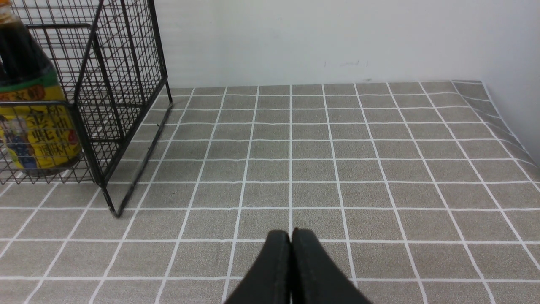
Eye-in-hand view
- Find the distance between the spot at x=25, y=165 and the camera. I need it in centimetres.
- 32.9 cm.
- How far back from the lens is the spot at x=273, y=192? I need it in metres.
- 0.371 m.
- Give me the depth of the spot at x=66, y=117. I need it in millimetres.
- 316 mm.
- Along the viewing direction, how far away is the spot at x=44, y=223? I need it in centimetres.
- 34.9 cm.
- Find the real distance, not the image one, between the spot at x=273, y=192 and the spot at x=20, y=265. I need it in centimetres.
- 22.0 cm.
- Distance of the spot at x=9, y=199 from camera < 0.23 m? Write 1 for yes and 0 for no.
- 0
